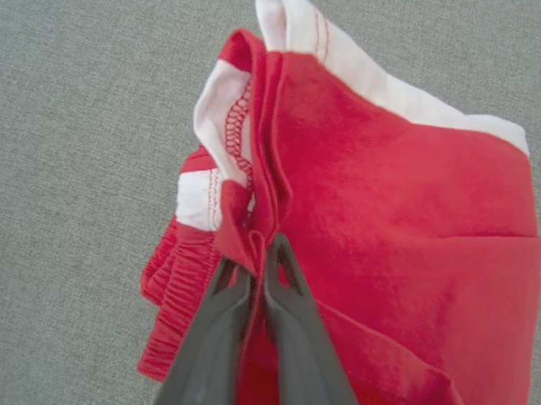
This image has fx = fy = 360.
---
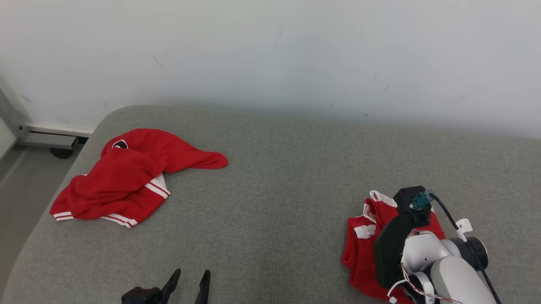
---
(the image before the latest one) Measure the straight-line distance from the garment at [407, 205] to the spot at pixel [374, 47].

Roughly 10.1 cm.

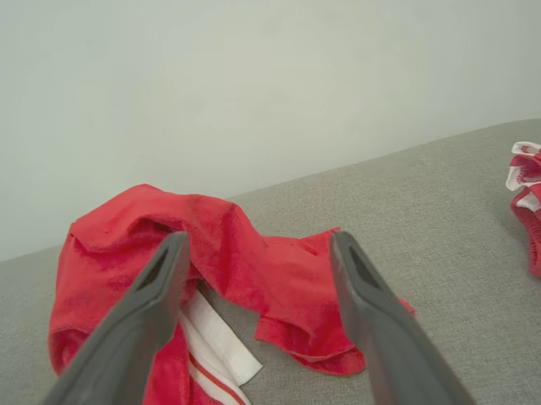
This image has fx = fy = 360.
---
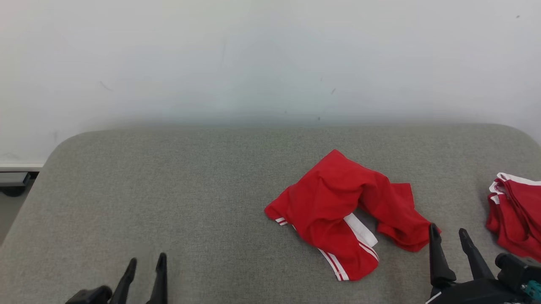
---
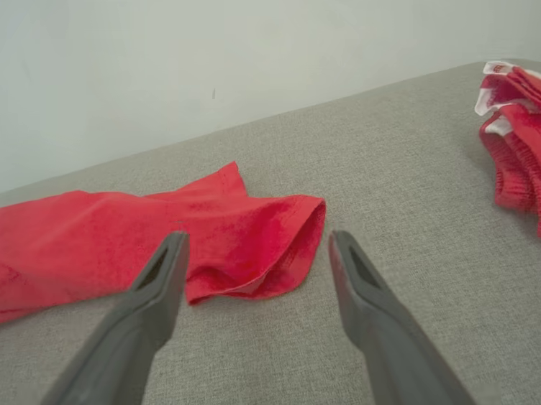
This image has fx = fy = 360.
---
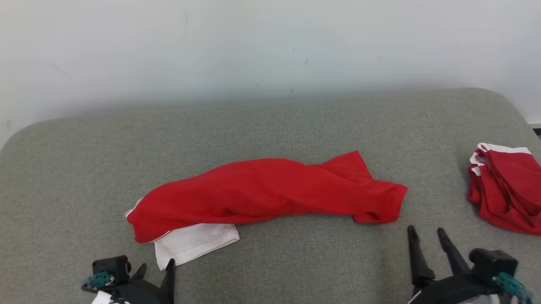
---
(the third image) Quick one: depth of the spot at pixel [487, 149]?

Depth: 41.0 cm.

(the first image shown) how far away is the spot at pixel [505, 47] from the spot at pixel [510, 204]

10.5 cm

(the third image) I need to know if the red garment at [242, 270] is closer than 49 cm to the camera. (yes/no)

Yes

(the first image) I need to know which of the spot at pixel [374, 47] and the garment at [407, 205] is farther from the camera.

That would be the spot at pixel [374, 47].

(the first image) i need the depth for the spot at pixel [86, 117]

Roughly 18.9 cm.

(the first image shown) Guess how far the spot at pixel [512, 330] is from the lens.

Maybe 15.8 cm.

